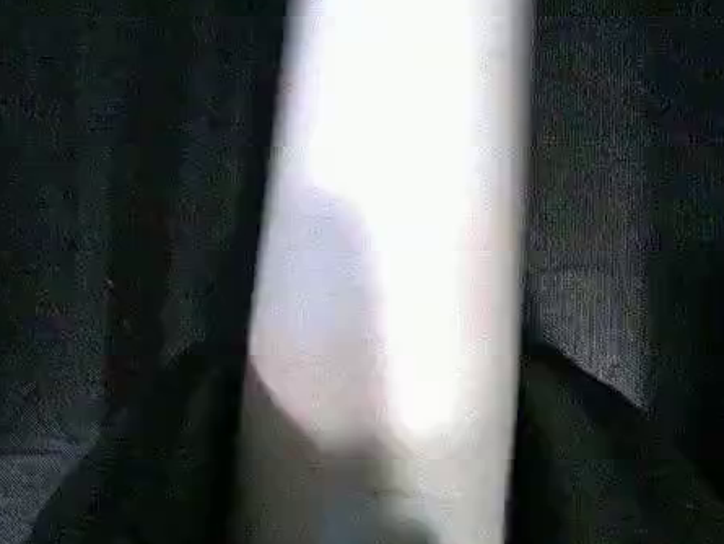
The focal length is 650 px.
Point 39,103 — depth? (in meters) 0.142 m or so.
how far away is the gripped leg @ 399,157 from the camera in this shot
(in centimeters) About 8.8 cm from the camera.
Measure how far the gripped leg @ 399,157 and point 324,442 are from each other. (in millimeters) Straight line: 39 mm.
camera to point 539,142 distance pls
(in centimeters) That's 12.4 cm.
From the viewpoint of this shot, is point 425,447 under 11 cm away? Yes.
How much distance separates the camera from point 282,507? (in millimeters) Close to 80 mm.
